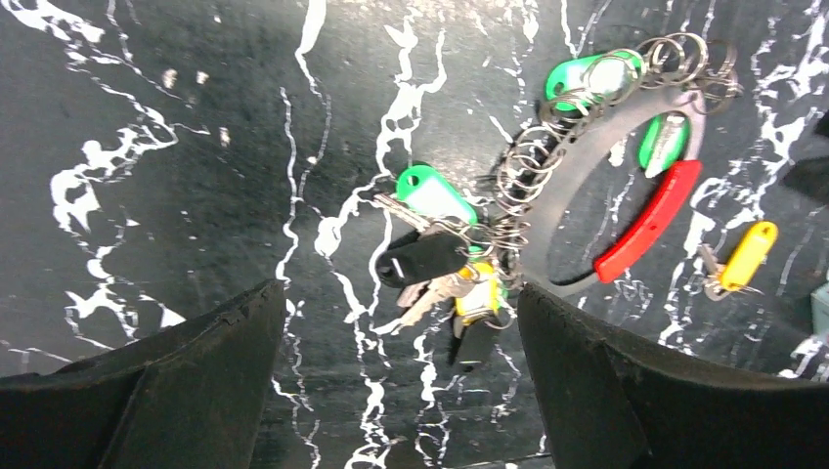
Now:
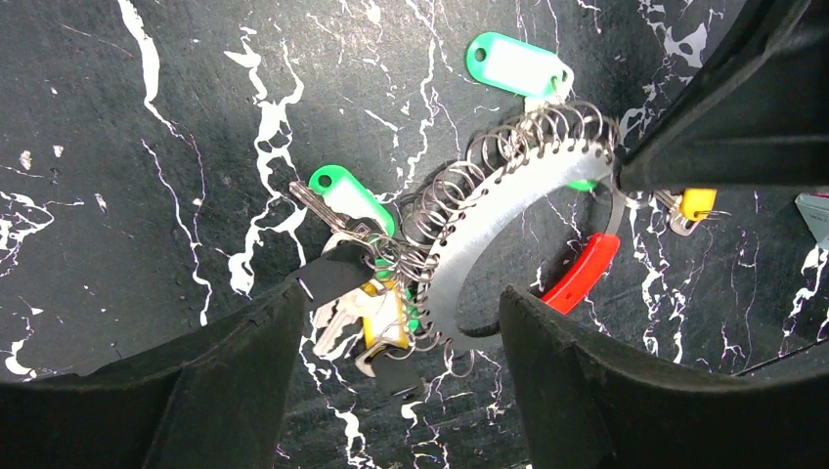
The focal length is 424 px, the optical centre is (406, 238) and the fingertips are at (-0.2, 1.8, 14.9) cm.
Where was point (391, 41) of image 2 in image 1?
[536, 59]
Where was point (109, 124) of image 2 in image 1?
[257, 65]
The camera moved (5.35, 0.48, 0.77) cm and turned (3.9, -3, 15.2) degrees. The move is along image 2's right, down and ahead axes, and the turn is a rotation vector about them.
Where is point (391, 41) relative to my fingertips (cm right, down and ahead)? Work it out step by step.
In image 1: (536, 59)
Lens distortion: small
Without the rotation = (536, 59) rotated by (-3.9, 3, -15.2) degrees = (509, 60)
Disparity in x = 509 - 391 = 118 px
Pixels from centre = 509 - 406 = 103 px
Depth = (focal length · move right - pixels from centre · move ahead) / disparity = (424 · 5.35 - 103 · 0.77) / 118 = (2268.4 - 79.31) / 118 = 2189.09 / 118 = 18.6 cm
Right of the camera = (x - centre x) · depth / focal length = (391 - 406) · 18.6 / 424 = -0.7 cm
Down from the camera = (y - centre y) · depth / focal length = (41 - 238) · 18.6 / 424 = -8.6 cm
From the fingertips = (right, down, depth) - fingertips = (-0.7, -8.6, 18.6) - (-0.2, 1.8, 14.9) = (-0.5, -10.4, 3.7) cm
Is that point where the fingertips would close? no
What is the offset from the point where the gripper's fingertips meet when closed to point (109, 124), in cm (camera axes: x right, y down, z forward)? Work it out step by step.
In image 1: (257, 65)
Lens distortion: small
Without the rotation = (257, 65) rotated by (-3.9, 3, -15.2) degrees = (250, 140)
Disparity in x = 250 - 109 = 141 px
Pixels from centre = 250 - 406 = -156 px
Depth = (focal length · move right - pixels from centre · move ahead) / disparity = (424 · 5.35 - (-156) · 0.77) / 141 = (2268.4 - (-120.12)) / 141 = 2388.52 / 141 = 16.9 cm
Right of the camera ≈ -12.0 cm
Down from the camera ≈ -4.6 cm
From the fingertips = (right, down, depth) - fingertips = (-12.0, -4.6, 16.9) - (-0.2, 1.8, 14.9) = (-11.8, -6.4, 2.0) cm
Is that point where the fingertips would close? no
